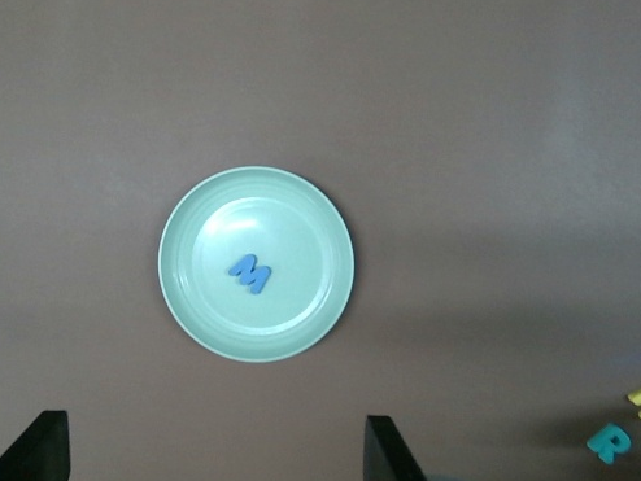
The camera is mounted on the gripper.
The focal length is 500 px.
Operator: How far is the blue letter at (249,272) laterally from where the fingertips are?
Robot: Right by 1.0 centimetres
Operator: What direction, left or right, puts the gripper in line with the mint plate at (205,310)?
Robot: Left
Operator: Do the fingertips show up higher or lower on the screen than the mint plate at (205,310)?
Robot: Lower
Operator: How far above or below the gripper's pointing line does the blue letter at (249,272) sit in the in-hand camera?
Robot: Up by 0.7 centimetres
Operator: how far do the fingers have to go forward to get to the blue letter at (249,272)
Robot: 36.5 centimetres
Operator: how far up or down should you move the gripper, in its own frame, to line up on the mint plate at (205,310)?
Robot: Down by 3.4 centimetres
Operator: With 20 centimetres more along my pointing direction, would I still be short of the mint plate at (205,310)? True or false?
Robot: True
